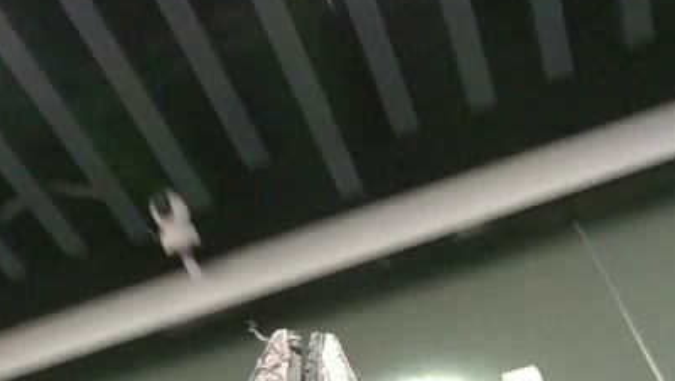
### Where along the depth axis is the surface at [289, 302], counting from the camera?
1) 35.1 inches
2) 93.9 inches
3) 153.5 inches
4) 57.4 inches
4

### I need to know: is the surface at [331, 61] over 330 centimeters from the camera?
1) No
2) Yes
1

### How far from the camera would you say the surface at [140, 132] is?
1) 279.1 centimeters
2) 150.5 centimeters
2

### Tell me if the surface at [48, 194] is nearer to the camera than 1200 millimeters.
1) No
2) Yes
1

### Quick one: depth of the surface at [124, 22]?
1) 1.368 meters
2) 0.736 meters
1

